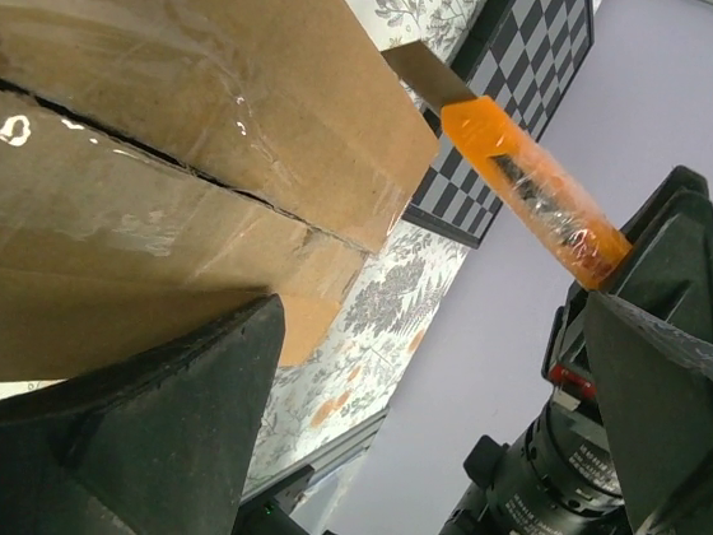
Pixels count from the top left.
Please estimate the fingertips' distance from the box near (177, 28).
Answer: Approximately 0.089 m.
